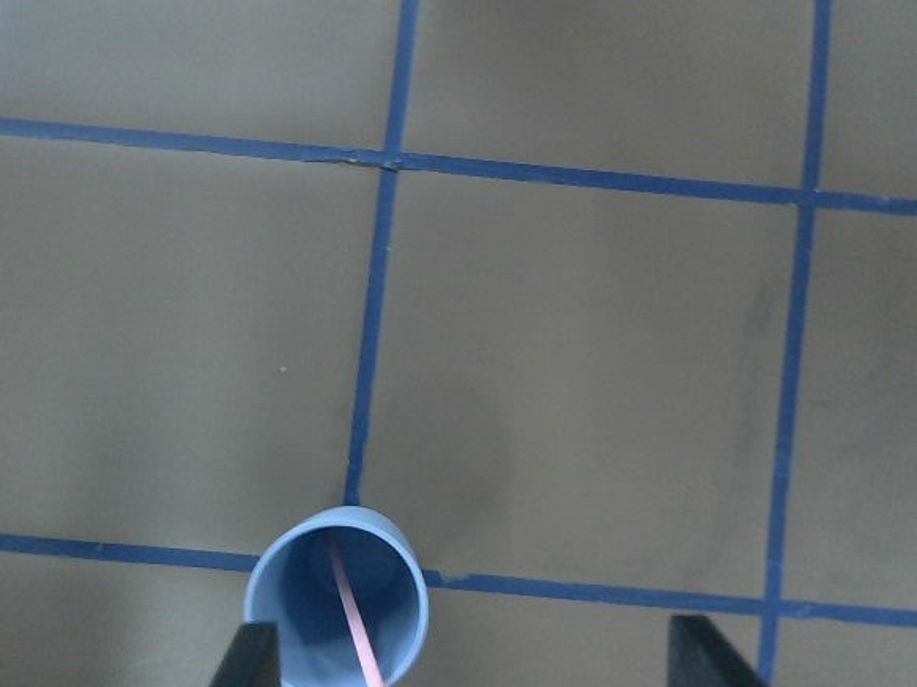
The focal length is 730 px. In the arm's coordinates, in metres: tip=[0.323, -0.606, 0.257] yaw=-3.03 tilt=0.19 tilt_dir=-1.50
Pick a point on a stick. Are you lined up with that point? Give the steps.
Stick: pixel (366, 664)
Where the gripper would land: (436, 516)
Gap right in the picture ≈ -0.034 m
Gap up in the picture ≈ -0.054 m
Picture right, in the arm's axes = (cos(yaw), sin(yaw)) = (cos(-3.03), sin(-3.03)) = (-0.994, -0.111)
Picture up, in the arm's axes = (-sin(yaw), cos(yaw)) = (0.111, -0.994)
Move = gap right · picture right + gap up · picture up = -0.034 · (-0.994, -0.111) + (-0.054) · (0.111, -0.994) = (0.028, 0.057) m
Goal = tip + move = (0.323, -0.606) + (0.028, 0.057) = (0.351, -0.549) m
Length of the move = √(0.028² + 0.057²) = 0.064 m
Lined up (within 0.02 m)? 0.064 ≥ 0.02, so no
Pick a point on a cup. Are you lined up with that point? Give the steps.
Cup: pixel (303, 631)
Where the gripper would land: (436, 516)
Gap right in the picture ≈ -0.068 m
Gap up in the picture ≈ -0.050 m
Picture right, in the arm's axes = (cos(yaw), sin(yaw)) = (cos(-3.03), sin(-3.03)) = (-0.994, -0.111)
Picture up, in the arm's axes = (-sin(yaw), cos(yaw)) = (0.111, -0.994)
Move = gap right · picture right + gap up · picture up = -0.068 · (-0.994, -0.111) + (-0.050) · (0.111, -0.994) = (0.062, 0.057) m
Goal = tip + move = (0.323, -0.606) + (0.062, 0.057) = (0.385, -0.549) m
Length of the move = √(0.062² + 0.057²) = 0.084 m
Lined up (within 0.02 m)? 0.084 ≥ 0.02, so no
